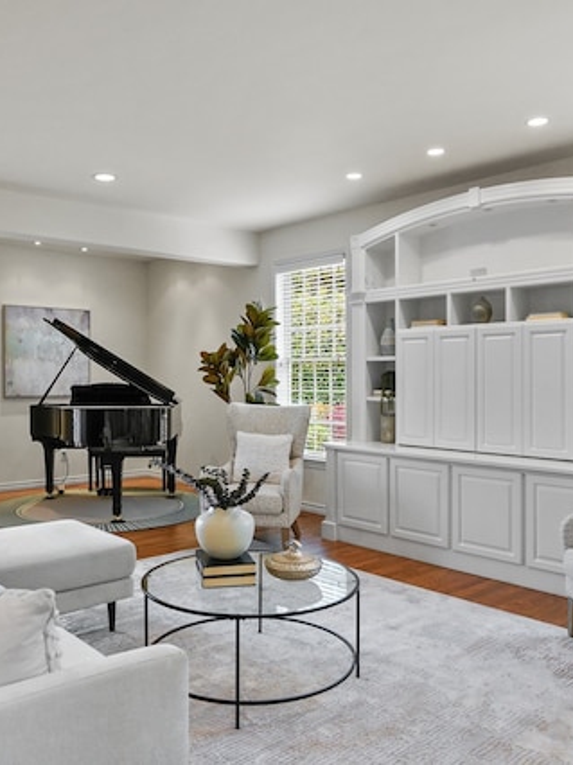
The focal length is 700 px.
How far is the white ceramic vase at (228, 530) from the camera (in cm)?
306.4
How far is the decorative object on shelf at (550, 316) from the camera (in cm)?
455.5
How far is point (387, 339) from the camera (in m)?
5.627
